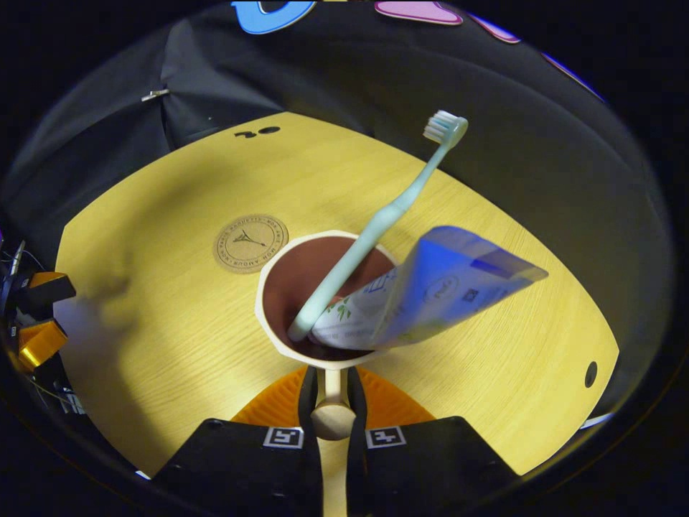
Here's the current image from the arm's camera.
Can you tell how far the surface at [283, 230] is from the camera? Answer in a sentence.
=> That's 261 mm.
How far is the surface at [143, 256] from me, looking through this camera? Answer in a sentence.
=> It's 224 mm away.
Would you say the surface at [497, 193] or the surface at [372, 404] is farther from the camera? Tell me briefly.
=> The surface at [497, 193], by depth.
